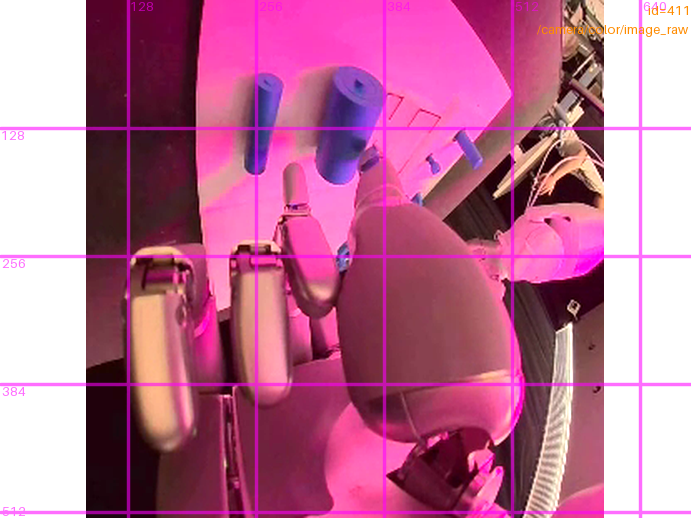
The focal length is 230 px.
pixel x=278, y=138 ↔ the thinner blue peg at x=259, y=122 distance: 3.4cm
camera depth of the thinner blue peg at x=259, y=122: 10.0cm
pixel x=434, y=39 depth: 12.0cm
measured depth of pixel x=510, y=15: 12.3cm
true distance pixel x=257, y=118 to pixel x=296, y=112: 3.3cm
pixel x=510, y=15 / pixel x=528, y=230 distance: 31.9cm
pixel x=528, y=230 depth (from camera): 33.6cm
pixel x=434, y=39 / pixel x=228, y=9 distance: 13.7cm
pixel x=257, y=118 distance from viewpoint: 9.9cm
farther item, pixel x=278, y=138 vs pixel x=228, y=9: pixel x=278, y=138
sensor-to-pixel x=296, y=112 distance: 12.3cm
